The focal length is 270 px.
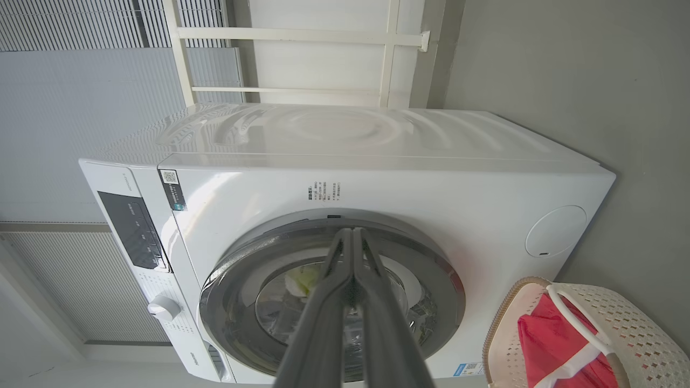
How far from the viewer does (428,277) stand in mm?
399

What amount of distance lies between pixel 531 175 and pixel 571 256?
0.219 meters

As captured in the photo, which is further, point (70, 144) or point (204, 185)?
point (70, 144)

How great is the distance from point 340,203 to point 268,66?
0.794 m

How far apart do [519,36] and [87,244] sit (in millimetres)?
1953

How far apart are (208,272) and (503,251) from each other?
0.483m

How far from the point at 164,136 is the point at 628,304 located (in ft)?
2.369

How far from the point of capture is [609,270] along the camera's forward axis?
1.249ft

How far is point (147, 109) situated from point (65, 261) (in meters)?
1.044

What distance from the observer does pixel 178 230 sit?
0.394m

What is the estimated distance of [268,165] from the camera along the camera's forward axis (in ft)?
1.136

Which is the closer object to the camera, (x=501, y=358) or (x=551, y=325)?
(x=551, y=325)

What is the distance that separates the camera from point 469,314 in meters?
0.510

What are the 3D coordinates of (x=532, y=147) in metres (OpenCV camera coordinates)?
(0.297, -0.071, 0.412)

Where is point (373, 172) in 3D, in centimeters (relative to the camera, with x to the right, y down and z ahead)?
(3.8, -2.6, 34.5)

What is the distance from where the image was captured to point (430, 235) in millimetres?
401

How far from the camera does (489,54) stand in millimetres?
720

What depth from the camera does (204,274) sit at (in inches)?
17.20

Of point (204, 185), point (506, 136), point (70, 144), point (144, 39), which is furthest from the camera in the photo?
point (70, 144)

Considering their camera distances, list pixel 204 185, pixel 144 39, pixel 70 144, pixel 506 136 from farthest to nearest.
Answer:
1. pixel 70 144
2. pixel 144 39
3. pixel 506 136
4. pixel 204 185

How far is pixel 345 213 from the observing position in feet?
1.192

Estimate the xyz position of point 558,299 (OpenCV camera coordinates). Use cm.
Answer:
(27.9, 13.9, 33.4)

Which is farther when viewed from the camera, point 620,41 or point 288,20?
point 288,20
